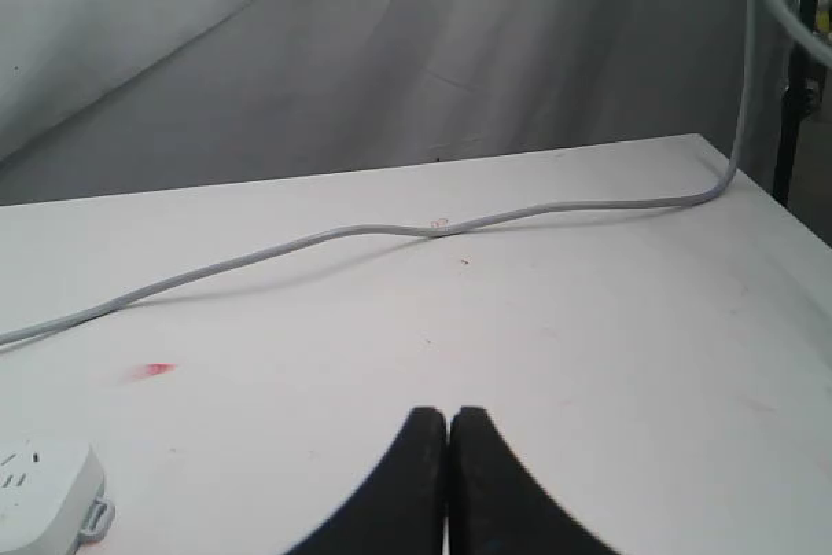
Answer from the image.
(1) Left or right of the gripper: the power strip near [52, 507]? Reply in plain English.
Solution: Measured against the claw, the power strip near [52, 507] lies left.
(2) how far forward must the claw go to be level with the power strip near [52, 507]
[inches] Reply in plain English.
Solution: The along-axis distance from the fingertips to the power strip near [52, 507] works out to 5.9 in.
